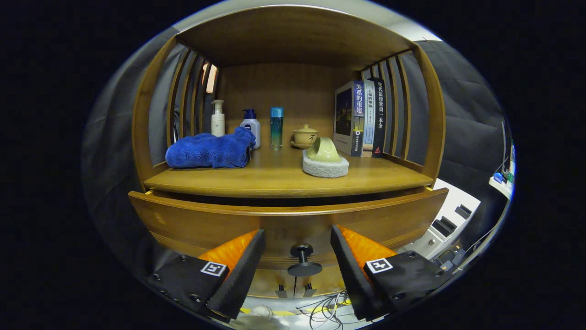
sensor-to-drawer @ (293, 220) distance - 13.8cm
range to the slim blue-green bottle @ (276, 128) - 43.6cm
foreground pick, the surface at (284, 255) vs the blue towel @ (210, 151) - The surface at (284, 255)
camera depth of the white pump bottle @ (218, 118) - 39.2cm
the countertop @ (284, 176) vs the small lidded cup @ (305, 135) nearer - The countertop
depth reading for the surface at (381, 260) - 6.6cm
